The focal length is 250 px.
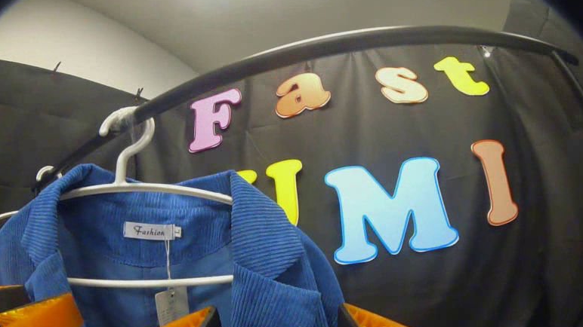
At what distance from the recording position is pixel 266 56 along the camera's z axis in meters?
0.155

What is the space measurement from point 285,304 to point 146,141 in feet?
0.678

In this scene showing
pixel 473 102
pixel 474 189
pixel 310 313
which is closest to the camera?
pixel 310 313

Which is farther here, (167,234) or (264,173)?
(264,173)

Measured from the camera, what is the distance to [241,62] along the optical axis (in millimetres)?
160

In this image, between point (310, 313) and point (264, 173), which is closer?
point (310, 313)

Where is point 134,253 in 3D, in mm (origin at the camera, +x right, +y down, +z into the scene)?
(-142, 87, 170)

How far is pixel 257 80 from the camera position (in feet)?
3.471

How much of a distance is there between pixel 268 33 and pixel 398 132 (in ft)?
6.170

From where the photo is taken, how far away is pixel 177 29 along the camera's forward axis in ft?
5.542

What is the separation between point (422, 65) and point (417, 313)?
1.006 meters

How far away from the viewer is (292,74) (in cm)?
101.3

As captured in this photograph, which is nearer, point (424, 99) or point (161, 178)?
point (424, 99)

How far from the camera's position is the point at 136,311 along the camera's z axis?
149 mm

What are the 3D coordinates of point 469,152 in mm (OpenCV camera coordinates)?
(547, -64, 602)

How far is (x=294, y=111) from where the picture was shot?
90.2 cm

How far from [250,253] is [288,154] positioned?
0.657 meters

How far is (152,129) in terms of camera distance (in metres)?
0.210

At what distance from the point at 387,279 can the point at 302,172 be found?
0.443 metres

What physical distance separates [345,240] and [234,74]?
1.869 ft

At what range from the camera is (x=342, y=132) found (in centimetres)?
78.4

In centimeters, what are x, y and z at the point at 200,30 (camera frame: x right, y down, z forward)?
(-78.4, -142.4, 178.7)

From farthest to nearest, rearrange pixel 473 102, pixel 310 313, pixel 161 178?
pixel 161 178
pixel 473 102
pixel 310 313
